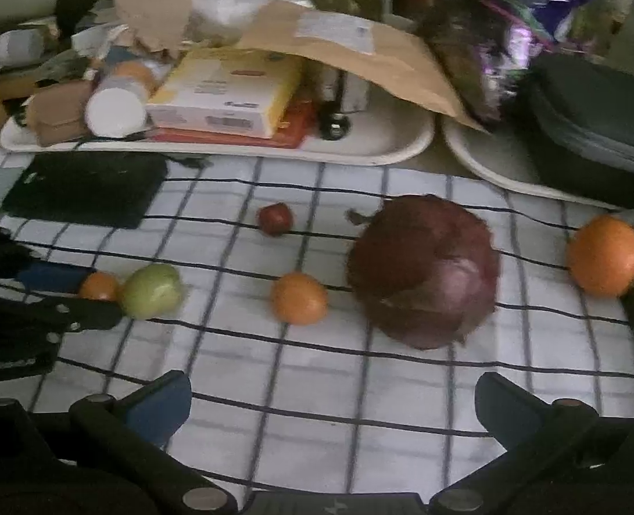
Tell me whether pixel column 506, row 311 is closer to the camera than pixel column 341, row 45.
yes
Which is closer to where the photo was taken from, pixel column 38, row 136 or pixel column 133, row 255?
pixel column 133, row 255
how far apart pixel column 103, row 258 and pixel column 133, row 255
2.4 centimeters
